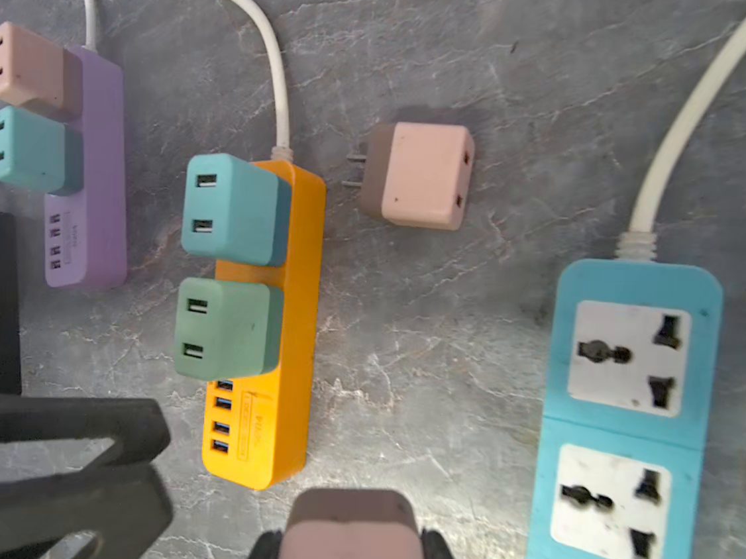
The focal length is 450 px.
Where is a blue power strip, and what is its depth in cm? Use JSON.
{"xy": [611, 520], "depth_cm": 15.5}
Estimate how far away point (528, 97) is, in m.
0.202
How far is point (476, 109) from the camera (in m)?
0.213
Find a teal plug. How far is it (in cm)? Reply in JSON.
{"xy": [36, 148], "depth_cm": 28.1}
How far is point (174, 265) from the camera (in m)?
0.306
